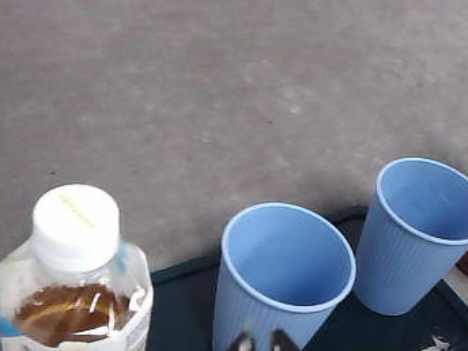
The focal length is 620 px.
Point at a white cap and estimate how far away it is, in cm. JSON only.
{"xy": [76, 218], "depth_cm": 22.9}
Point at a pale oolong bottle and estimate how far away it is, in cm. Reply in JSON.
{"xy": [72, 289], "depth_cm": 23.8}
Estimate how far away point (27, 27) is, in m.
0.663
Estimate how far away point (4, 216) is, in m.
0.482
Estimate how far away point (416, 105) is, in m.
0.728
